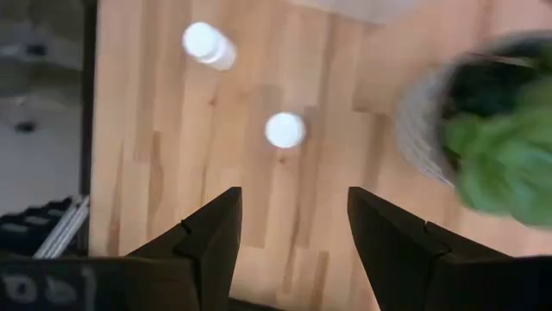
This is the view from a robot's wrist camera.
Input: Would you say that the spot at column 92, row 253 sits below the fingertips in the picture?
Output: Yes.
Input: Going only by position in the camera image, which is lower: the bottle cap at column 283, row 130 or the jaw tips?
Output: In the camera image, the jaw tips appear lower than the bottle cap at column 283, row 130.
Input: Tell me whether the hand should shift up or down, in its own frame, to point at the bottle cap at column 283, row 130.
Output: You'd move down.
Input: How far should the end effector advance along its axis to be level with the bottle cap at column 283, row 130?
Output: Still 18.5 centimeters.
